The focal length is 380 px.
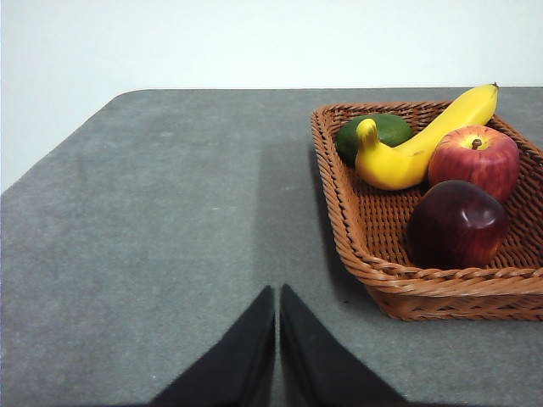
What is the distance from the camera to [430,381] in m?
0.224

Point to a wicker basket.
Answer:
[366, 247]

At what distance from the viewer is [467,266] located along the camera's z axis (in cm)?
25.6

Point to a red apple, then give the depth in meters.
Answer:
(473, 159), 0.307 meters

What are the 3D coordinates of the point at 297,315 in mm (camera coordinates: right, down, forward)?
(5, 29, 99)

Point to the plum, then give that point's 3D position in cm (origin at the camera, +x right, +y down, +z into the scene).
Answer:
[456,222], at (11.5, 1.2, 25.0)

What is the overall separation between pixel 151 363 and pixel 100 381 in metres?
0.029

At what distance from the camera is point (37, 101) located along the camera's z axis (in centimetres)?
70.5

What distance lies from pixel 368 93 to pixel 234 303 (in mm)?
520

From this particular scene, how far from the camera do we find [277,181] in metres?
0.419

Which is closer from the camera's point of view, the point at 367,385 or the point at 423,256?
the point at 367,385

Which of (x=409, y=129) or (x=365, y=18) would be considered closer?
(x=409, y=129)

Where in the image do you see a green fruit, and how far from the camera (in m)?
(394, 128), 0.396 m

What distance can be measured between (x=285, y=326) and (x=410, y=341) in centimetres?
17.3

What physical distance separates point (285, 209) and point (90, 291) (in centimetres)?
18.0

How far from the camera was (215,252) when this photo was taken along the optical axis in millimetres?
322

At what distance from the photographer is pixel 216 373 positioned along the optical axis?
2.96 inches

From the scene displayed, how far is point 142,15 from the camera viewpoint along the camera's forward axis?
0.630 m

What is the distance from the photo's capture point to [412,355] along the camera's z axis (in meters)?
0.238

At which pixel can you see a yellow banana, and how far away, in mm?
(419, 140), 371 mm

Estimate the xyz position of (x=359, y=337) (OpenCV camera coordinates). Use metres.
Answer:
(0.053, 0.086, 0.250)

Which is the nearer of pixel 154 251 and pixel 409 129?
pixel 154 251
